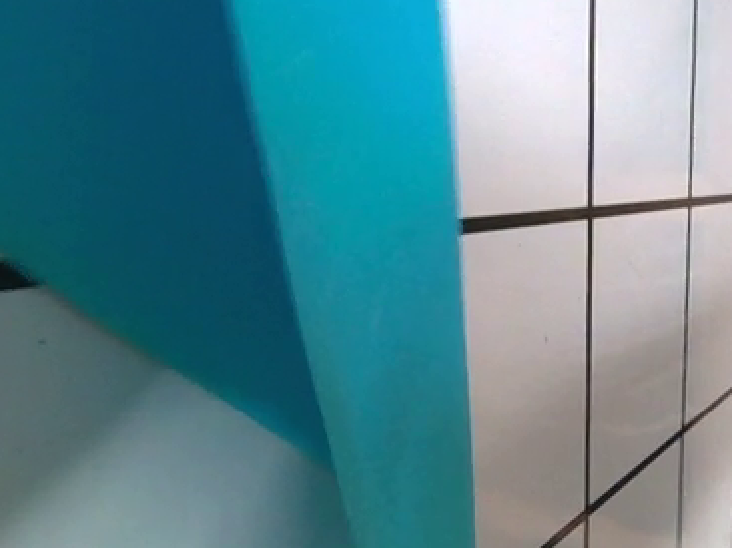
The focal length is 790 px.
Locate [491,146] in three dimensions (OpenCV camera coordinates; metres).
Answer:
(0.031, -0.032, 0.195)

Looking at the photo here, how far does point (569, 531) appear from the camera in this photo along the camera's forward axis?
24.5 centimetres

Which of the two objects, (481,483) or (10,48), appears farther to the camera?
(481,483)

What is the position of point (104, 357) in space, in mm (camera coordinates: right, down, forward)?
(-37, 12, 119)

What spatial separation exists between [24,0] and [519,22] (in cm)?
13.3

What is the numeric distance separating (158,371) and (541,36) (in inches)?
5.56

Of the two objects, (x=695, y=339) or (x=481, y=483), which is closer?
(x=481, y=483)

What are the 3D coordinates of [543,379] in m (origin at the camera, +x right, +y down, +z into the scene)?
(0.052, 0.031, 0.225)

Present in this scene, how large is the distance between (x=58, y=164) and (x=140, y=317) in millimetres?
25

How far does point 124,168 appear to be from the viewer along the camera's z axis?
11.0 centimetres

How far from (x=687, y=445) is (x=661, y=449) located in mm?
35

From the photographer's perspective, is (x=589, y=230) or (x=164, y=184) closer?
(x=164, y=184)

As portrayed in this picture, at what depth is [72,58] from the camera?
10.5 centimetres

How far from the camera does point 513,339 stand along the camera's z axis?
0.689ft

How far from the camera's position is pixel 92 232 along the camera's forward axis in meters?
0.110

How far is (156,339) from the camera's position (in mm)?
123

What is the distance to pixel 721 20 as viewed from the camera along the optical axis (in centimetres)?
33.6

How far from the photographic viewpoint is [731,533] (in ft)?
1.341

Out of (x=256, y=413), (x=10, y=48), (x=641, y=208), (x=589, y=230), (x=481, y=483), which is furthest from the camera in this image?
(x=641, y=208)

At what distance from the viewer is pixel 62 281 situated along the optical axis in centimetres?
11.2

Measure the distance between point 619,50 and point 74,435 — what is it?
0.682 ft

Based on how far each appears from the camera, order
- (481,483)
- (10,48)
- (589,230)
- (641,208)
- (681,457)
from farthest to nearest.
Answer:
(681,457)
(641,208)
(589,230)
(481,483)
(10,48)
